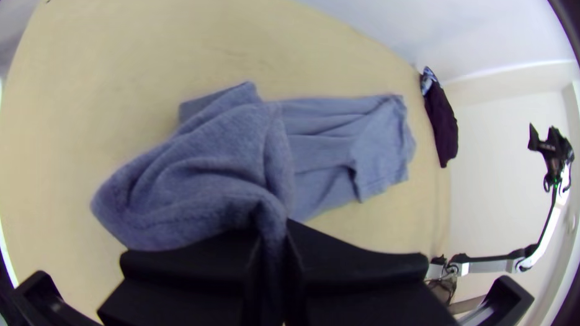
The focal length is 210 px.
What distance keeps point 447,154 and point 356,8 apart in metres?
0.562

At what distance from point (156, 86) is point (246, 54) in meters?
0.116

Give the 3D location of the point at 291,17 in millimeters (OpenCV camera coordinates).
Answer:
(8, -234, 288)

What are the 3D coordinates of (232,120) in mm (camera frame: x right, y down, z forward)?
(-30, -22, 107)

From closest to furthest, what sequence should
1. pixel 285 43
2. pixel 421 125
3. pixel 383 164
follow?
pixel 285 43 → pixel 383 164 → pixel 421 125

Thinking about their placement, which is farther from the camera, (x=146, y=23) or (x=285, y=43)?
(x=285, y=43)

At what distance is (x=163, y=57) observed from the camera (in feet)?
0.590

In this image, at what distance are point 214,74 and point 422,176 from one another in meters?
0.560

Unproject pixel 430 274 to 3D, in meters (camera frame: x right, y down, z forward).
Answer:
(0.485, 0.371, 0.536)

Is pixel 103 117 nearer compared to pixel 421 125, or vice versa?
pixel 103 117

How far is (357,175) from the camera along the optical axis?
0.317 meters

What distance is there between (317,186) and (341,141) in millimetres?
74

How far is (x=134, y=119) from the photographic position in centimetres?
16.3

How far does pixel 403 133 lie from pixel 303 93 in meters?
0.258

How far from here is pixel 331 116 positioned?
296 mm

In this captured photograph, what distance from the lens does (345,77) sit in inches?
13.49

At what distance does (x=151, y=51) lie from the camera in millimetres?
172

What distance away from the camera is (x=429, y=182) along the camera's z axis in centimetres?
55.0

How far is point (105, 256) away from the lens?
0.131 meters

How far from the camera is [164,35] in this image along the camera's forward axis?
17.9cm

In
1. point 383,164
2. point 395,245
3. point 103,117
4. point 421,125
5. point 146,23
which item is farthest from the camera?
point 421,125

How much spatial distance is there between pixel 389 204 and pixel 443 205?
471 mm

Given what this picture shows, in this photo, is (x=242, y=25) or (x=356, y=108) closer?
(x=242, y=25)
